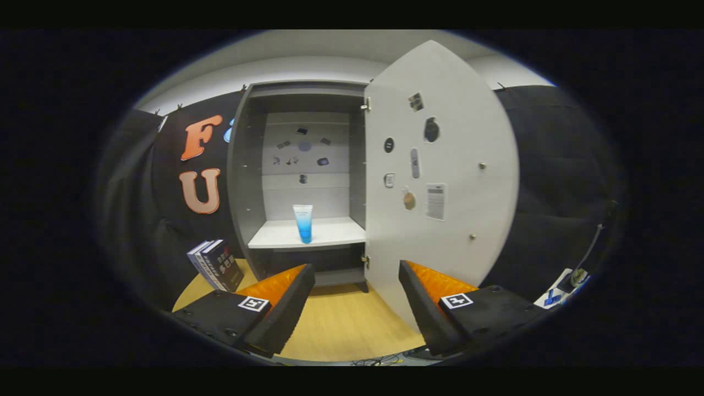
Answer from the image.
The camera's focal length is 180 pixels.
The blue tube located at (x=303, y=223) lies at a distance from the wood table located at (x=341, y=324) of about 41.6 centimeters.
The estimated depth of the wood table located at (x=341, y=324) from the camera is 47.7 centimeters.
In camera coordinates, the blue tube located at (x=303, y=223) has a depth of 46.8 centimeters.
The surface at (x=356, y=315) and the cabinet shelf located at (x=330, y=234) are 35.8 centimeters apart.
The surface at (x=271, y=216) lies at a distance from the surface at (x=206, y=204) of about 52.6 centimeters.
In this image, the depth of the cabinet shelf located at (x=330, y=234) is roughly 61.4 centimeters.
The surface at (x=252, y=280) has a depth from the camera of 69.8 centimeters.
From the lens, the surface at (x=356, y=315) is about 52.6 centimeters away.
